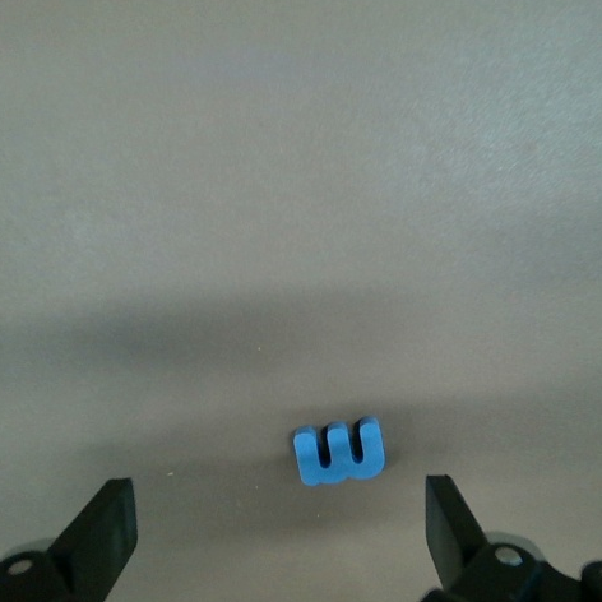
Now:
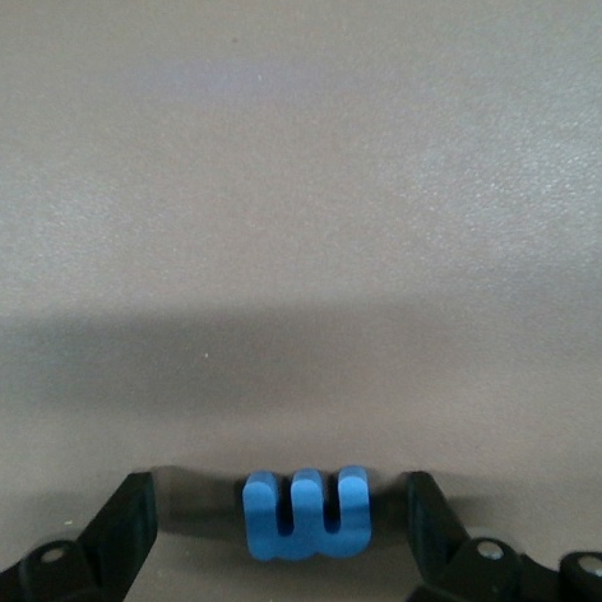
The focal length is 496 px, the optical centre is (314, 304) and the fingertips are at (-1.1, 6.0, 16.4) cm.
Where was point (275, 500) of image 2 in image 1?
[316, 444]
